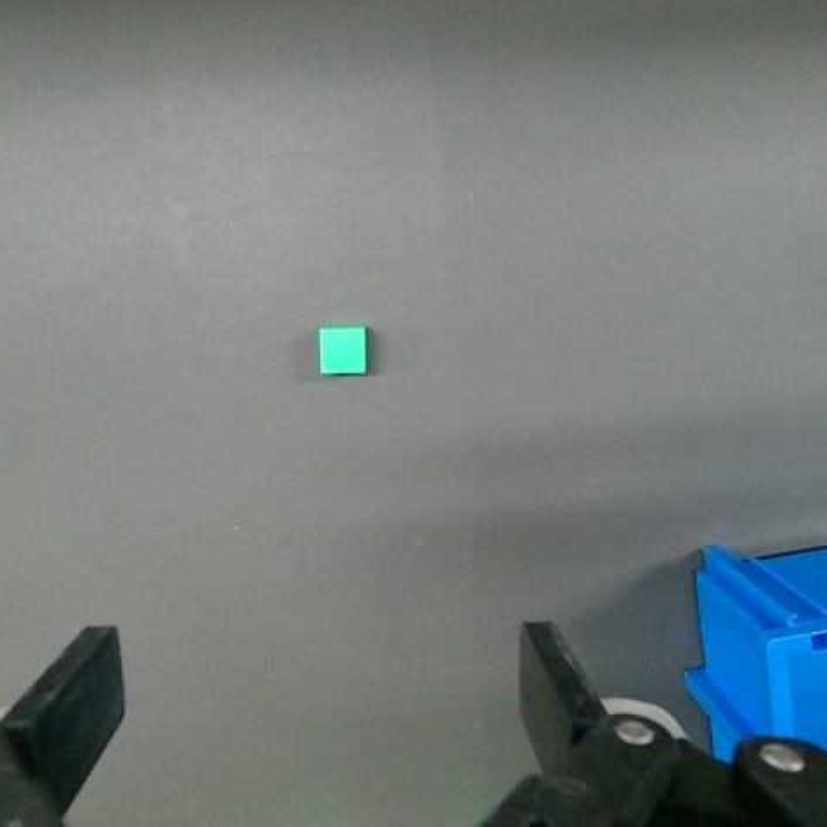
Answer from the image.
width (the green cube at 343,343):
4 centimetres
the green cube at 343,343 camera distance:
56 centimetres
